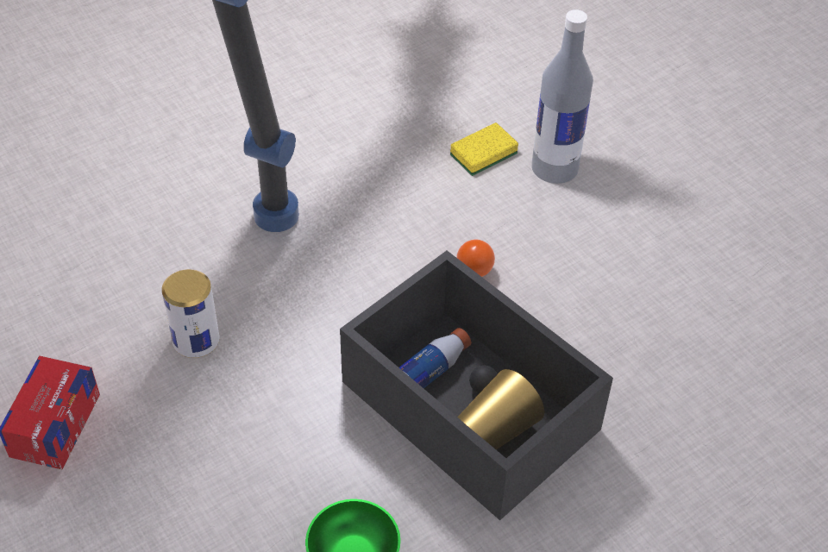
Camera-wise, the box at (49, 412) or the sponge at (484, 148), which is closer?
box
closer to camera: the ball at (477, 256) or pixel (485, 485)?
pixel (485, 485)
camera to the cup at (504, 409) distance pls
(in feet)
5.4
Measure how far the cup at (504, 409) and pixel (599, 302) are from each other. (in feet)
1.0
